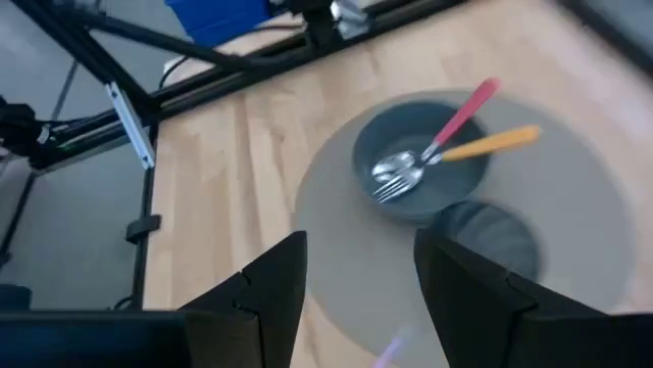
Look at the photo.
What forward advance puts the fingertips level with the grey bowl at pixel (400,131) in mm? -> 330 mm ahead.
how far forward must the claw go to be level with the pink-handled utensil at pixel (488,87)
In mm, please. -> It's 298 mm.
Which side would I find the grey bowl at pixel (400,131) on relative to my fingers, left or right? -> Looks like right.
Looking at the gripper, is the pink-handled utensil at pixel (488,87) off to its left or its right? -> Going by the photo, right.
